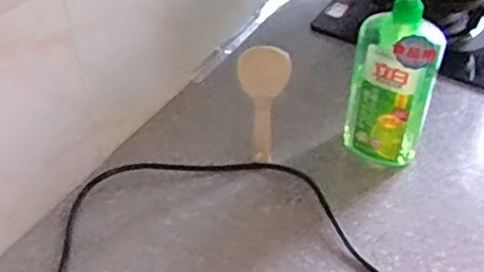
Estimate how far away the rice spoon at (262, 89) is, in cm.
82.2
